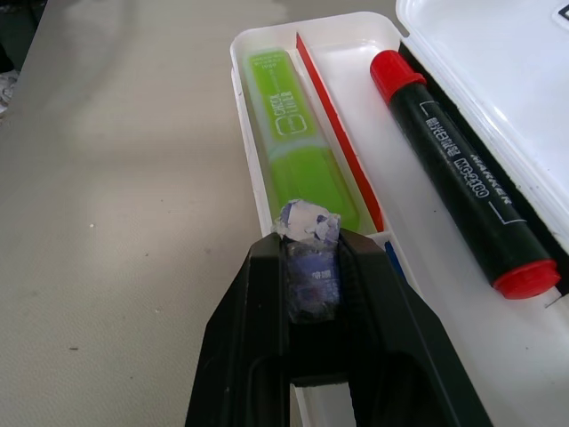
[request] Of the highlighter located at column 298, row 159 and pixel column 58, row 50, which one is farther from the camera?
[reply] Pixel column 58, row 50
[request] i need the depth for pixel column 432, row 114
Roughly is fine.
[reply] Approx. 142 mm
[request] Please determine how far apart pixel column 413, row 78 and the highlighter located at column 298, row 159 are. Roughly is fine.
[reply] Approx. 68 mm
